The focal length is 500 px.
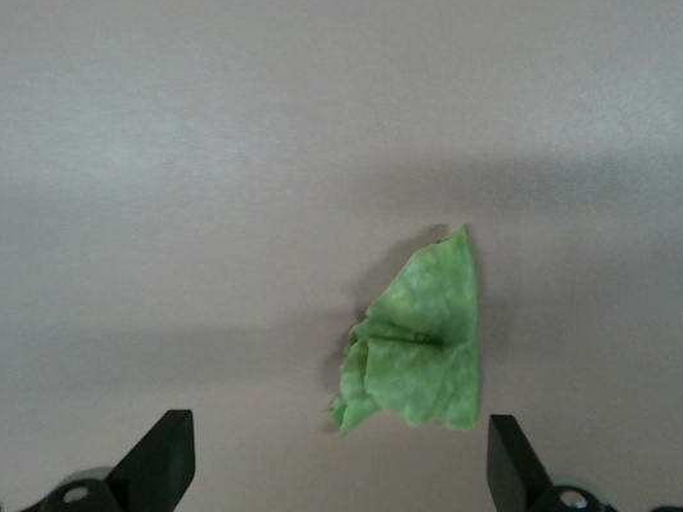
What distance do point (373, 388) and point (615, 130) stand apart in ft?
0.639

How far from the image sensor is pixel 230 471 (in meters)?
0.306

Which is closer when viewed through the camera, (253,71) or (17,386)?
(253,71)

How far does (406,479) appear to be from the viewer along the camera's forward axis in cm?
30.6

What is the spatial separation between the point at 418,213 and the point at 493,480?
0.161m

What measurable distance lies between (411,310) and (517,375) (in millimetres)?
85

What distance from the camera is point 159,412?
0.983ft

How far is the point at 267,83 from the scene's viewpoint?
26.5cm

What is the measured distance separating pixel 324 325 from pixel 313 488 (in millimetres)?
104

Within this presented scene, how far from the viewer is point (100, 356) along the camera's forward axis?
294 mm

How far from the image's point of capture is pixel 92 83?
0.267 m

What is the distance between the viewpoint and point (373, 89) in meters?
0.265

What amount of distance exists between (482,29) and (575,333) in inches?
7.11

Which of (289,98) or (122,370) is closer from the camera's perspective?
(289,98)

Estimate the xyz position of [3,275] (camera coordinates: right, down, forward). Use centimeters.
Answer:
(-18.6, 1.1, 28.6)

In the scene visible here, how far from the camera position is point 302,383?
11.65 inches

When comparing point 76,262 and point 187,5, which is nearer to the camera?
point 187,5

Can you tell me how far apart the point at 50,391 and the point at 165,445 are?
0.204 meters

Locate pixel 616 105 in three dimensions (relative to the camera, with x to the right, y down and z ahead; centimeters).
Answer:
(15.1, -8.3, 26.3)

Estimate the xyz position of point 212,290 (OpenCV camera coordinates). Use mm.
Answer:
(-72, 20, 286)

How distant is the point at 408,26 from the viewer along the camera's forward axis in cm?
25.9
